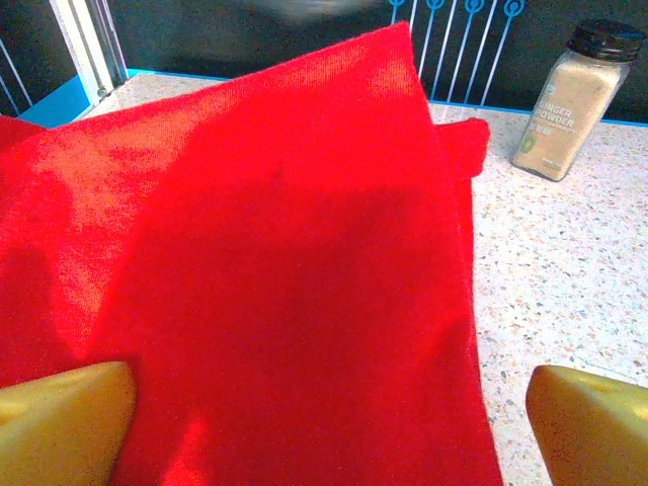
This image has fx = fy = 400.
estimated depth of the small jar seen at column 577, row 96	26.9 cm
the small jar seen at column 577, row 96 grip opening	4.4 cm
